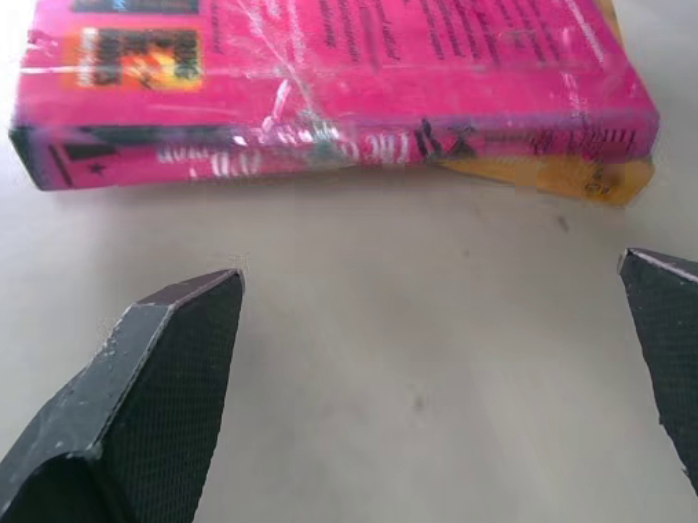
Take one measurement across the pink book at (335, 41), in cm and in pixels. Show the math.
Physical span ≈ 19.6 cm
Opposite edges: (25, 57), (607, 28)
Apparent span = √((607 - 25)² + (57 - 28)²) = 583 px
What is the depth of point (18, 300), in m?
0.15
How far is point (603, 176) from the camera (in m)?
0.20
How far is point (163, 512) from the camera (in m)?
0.07
